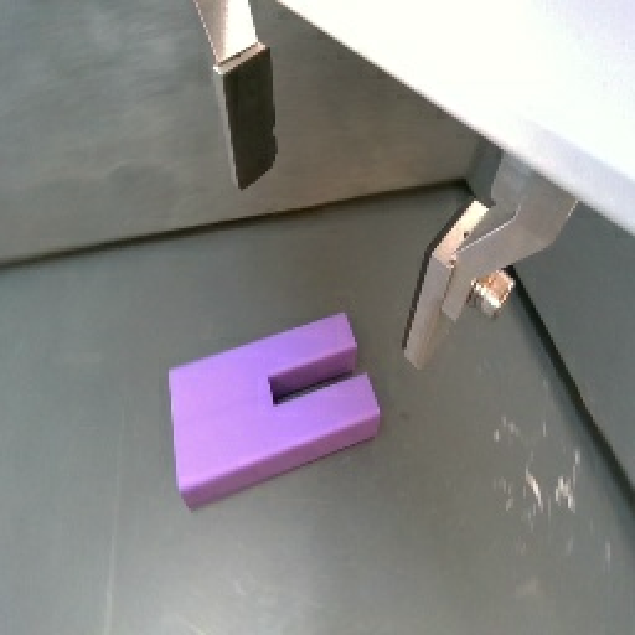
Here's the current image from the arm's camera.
Report the point-to-point distance between the point at (524,559) and the point at (172,348). Give it in cm. Leave out the unit.
20.6

Report the point-to-point distance between the point at (296,207) and the point at (586,308). Give it in cm. Leave out the unit.
18.8

Report the point-to-point distance between the point at (73,378) and the point at (298,606). Give it in cm. Leave out the unit.
16.2

I'd like the distance from the camera to the point at (586,308). Give it in cm. Leave out the unit.
21.7

From where the camera stands, is the point at (73,378) or the point at (296,207) closer?
point at (73,378)

